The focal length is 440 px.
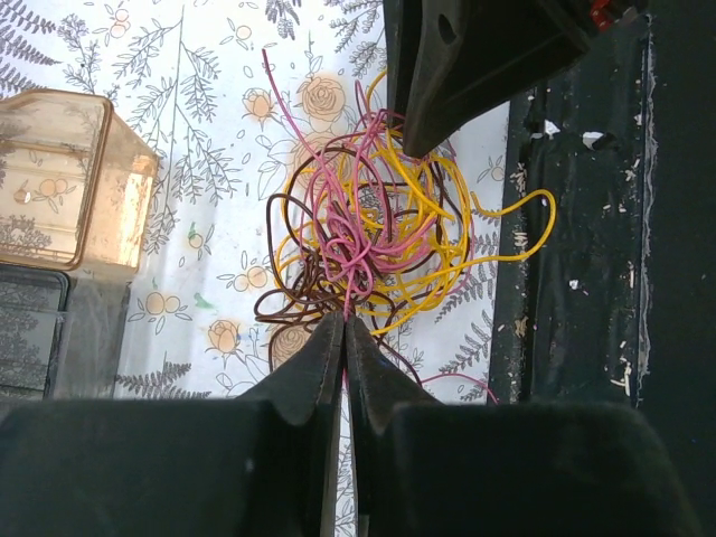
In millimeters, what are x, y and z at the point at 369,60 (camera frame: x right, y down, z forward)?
(13, -130, 268)

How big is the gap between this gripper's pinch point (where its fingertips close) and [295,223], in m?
0.12

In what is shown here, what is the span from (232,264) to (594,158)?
230 mm

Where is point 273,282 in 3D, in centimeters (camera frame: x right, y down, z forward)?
(-4.4, 0.6, 25.5)

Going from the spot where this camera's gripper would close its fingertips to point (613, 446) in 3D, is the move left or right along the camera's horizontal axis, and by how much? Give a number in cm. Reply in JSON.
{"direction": "right", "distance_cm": 2.1}

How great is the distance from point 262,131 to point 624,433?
0.854 ft

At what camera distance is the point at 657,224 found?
26.3 centimetres

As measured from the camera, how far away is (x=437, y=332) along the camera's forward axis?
0.26 m

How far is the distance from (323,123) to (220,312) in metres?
0.13

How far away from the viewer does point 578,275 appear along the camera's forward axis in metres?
0.26

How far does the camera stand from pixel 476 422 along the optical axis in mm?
33

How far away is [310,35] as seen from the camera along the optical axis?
0.882ft

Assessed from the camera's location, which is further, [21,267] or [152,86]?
[152,86]

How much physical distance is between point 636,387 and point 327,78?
0.26m

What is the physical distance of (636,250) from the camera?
263 mm

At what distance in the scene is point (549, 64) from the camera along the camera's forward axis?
0.16 meters

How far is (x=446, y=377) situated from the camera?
25.2 cm

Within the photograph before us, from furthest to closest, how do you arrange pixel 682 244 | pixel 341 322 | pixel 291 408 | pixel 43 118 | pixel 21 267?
pixel 682 244, pixel 43 118, pixel 21 267, pixel 341 322, pixel 291 408

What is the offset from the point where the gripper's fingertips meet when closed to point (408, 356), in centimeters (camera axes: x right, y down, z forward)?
(3.6, 3.0, 10.4)

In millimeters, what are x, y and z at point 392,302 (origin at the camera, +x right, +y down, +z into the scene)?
(24, 17, 247)

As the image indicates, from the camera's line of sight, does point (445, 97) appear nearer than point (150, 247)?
Yes

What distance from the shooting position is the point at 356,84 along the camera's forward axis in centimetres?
26.7

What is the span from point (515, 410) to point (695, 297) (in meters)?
0.30

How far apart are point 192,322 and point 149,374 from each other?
0.04 metres

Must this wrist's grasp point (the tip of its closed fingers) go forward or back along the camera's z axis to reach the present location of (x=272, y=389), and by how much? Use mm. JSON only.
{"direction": "back", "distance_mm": 66}

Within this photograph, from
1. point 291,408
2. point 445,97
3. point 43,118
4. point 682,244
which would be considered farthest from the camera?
point 682,244
